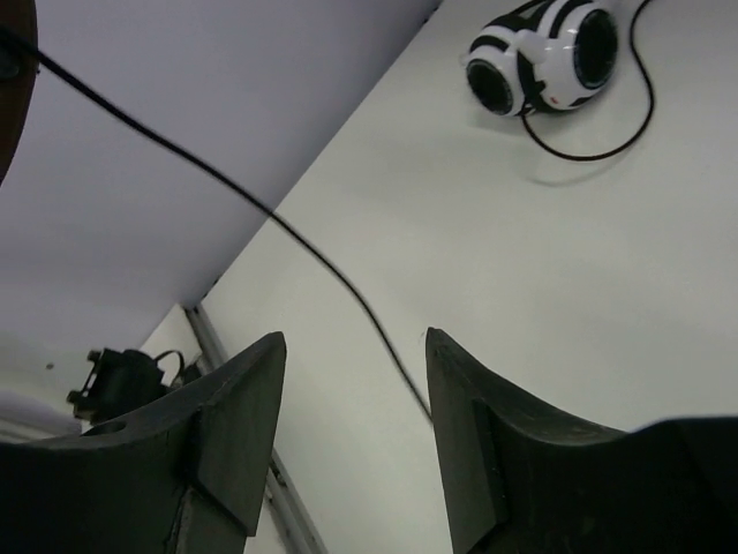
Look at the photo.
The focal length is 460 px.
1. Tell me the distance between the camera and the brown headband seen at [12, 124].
The brown headband seen at [12, 124] has a depth from the camera of 8.2 inches.
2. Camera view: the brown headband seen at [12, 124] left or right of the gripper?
Aligning the TCP with the brown headband seen at [12, 124] requires a shift to the left.
